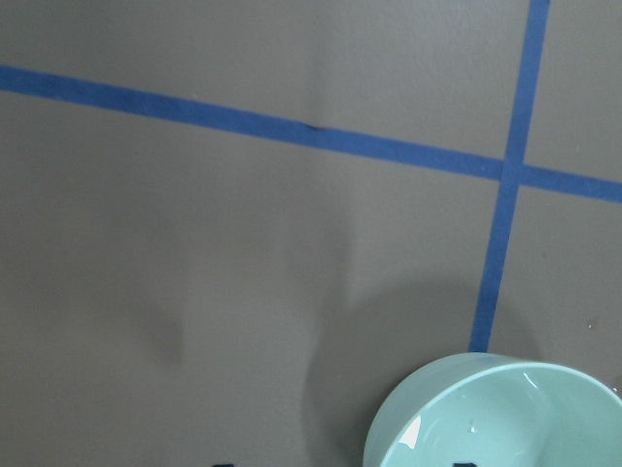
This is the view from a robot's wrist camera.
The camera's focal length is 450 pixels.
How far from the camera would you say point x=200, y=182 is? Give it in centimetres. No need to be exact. 19 centimetres
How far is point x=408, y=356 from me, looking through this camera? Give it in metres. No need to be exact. 0.21 metres
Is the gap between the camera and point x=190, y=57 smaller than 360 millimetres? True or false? True
